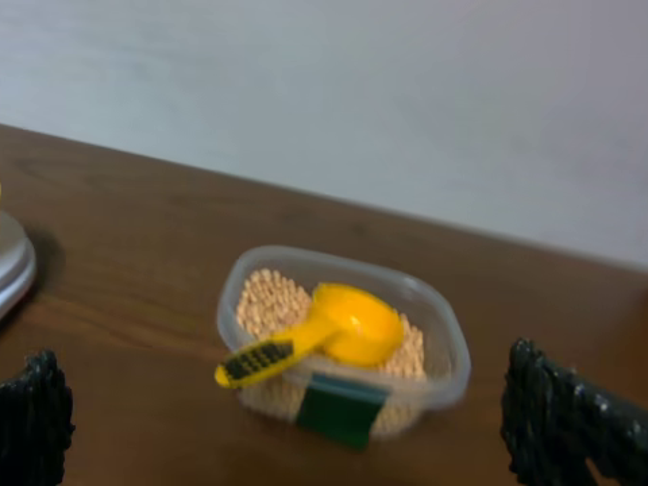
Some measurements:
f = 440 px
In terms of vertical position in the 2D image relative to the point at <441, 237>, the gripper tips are further down.
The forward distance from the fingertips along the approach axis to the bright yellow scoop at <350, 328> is 16.3cm.
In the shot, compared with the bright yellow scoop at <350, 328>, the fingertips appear lower.
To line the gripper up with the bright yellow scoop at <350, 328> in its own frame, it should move 4.6cm right and 9.8cm down.
